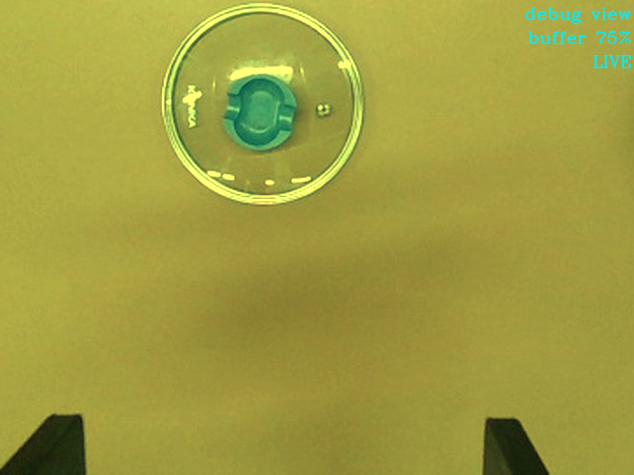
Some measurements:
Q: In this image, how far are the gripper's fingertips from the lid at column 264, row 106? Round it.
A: ~39 centimeters.
